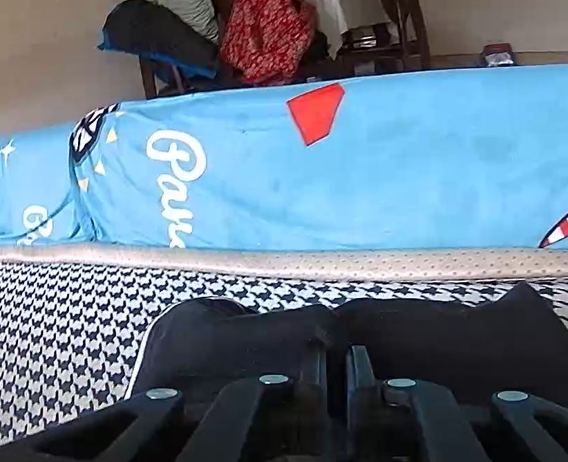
> In terms of distance to the camera, which is greater: the spot at (99,29) or the spot at (396,231)?
the spot at (99,29)
> What distance separates the spot at (251,173) from the camera?
1.8 ft
> Need depth of the spot at (121,65) from the camera.
8.1 ft
> Looking at this photo, what's the depth of the spot at (83,111)?
7.6 ft
